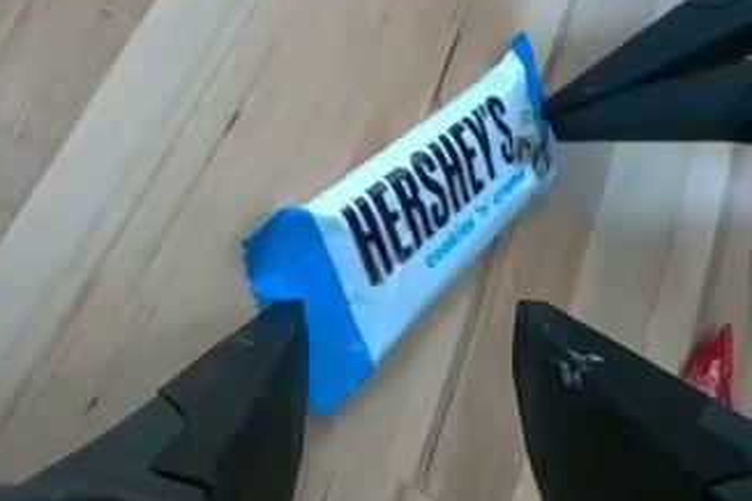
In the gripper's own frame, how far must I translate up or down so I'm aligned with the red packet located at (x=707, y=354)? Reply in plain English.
The TCP, moving up or down in the gripper frame to center on the red packet located at (x=707, y=354), needs to go 81 mm down.
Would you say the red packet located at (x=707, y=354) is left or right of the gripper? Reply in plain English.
To line up with the red packet located at (x=707, y=354), the gripper must shift right.
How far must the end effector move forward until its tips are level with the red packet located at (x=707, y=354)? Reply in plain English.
The forward offset of the red packet located at (x=707, y=354) from the gripper's fingertips along the approach axis is 131 mm.
